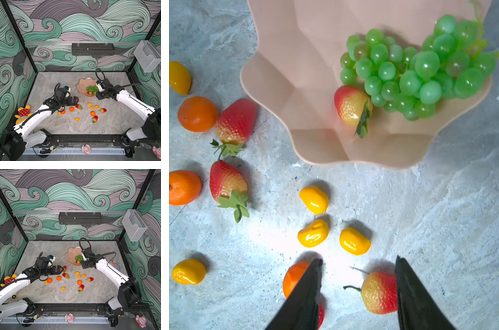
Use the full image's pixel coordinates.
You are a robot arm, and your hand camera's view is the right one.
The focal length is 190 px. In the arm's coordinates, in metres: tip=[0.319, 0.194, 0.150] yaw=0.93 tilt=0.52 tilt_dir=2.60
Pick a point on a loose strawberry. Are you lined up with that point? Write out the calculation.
Loose strawberry: pixel (378, 293)
Spot straight below the gripper: (361, 211)
Offset right in the image ≈ 0.021 m
Offset up in the image ≈ -0.079 m
Image right, in the arm's axes = (cos(yaw), sin(yaw)) = (cos(0.93), sin(0.93)) = (0.598, 0.802)
Image up, in the arm's axes = (-sin(yaw), cos(yaw)) = (-0.802, 0.598)
Move = offset right × image right + offset up × image up = 0.021 × (0.598, 0.802) + (-0.079) × (-0.802, 0.598) = (0.076, -0.030) m
Goal = tip + move = (0.319, 0.194) + (0.076, -0.030) = (0.395, 0.164) m
Length of the move = √(0.076² + (-0.030)²) = 0.082 m
Lined up (within 0.02 m)? 0.082 ≥ 0.02, so no
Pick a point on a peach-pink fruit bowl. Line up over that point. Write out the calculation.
Peach-pink fruit bowl: pixel (303, 57)
Spot straight below the gripper: (361, 211)
Offset right in the image ≈ -0.076 m
Offset up in the image ≈ 0.183 m
Image right, in the arm's axes = (cos(yaw), sin(yaw)) = (cos(0.93), sin(0.93)) = (0.598, 0.802)
Image up, in the arm's axes = (-sin(yaw), cos(yaw)) = (-0.802, 0.598)
Move = offset right × image right + offset up × image up = -0.076 × (0.598, 0.802) + 0.183 × (-0.802, 0.598) = (-0.192, 0.048) m
Goal = tip + move = (0.319, 0.194) + (-0.192, 0.048) = (0.127, 0.242) m
Length of the move = √((-0.192)² + 0.048²) = 0.198 m
Lined up to begin with (within 0.02 m)? 0.198 ≥ 0.02, so no
